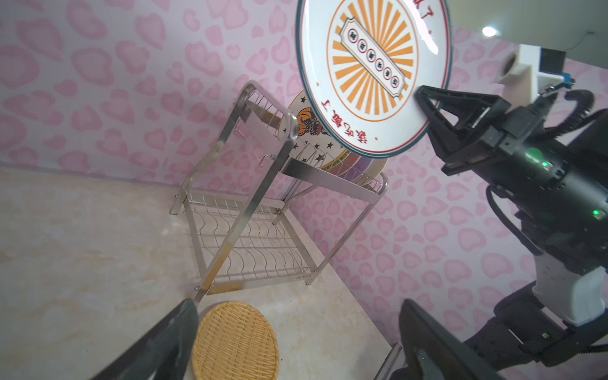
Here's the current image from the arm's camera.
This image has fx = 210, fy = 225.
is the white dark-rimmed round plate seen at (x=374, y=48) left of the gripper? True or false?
false
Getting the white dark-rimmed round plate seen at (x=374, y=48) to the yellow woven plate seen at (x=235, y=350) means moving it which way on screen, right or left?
left
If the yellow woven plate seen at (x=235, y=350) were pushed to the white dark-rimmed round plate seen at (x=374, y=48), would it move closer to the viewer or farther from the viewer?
closer
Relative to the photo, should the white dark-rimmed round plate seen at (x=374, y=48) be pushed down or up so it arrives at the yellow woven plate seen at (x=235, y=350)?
down
